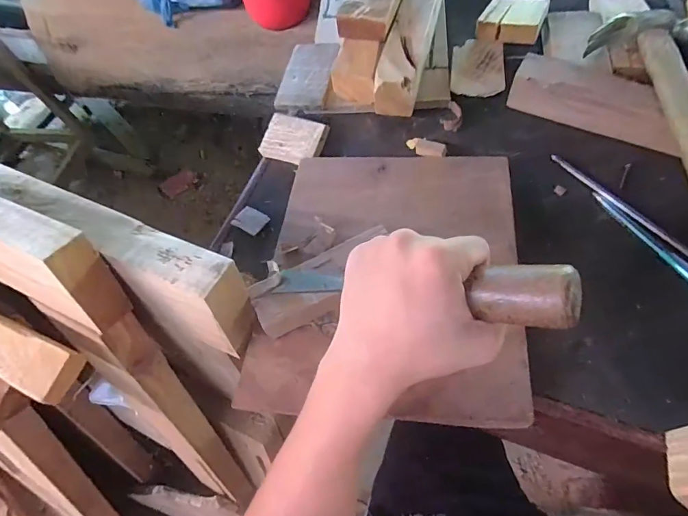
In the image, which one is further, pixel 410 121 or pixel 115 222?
pixel 410 121

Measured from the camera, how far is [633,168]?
15.98 inches

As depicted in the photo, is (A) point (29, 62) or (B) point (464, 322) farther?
(A) point (29, 62)

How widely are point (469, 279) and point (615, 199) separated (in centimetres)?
26.4

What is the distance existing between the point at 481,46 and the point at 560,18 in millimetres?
95

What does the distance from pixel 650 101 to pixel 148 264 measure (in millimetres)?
476

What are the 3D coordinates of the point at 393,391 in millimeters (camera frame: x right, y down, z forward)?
(27, 74, 228)

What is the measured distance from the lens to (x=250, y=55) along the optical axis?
0.930 m

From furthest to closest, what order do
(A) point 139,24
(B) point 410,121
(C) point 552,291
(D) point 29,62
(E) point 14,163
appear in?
(E) point 14,163 > (D) point 29,62 > (A) point 139,24 > (B) point 410,121 > (C) point 552,291

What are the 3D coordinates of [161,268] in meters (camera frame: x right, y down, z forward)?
(-0.134, 0.008, 0.304)

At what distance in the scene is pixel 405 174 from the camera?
41.8cm

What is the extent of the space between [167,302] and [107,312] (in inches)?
2.26

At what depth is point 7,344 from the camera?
0.351 m

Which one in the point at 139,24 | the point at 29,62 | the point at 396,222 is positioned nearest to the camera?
the point at 396,222

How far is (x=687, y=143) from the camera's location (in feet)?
1.149

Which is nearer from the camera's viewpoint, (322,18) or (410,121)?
(410,121)

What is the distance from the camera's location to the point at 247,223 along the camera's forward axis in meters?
0.439

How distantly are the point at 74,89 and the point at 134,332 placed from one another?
111.0 cm

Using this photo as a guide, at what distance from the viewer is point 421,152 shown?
450 mm

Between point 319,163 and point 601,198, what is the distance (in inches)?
11.09

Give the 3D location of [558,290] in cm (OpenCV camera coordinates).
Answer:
(10.3, 1.6, 19.8)

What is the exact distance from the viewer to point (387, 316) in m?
0.228

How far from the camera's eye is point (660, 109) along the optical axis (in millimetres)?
386
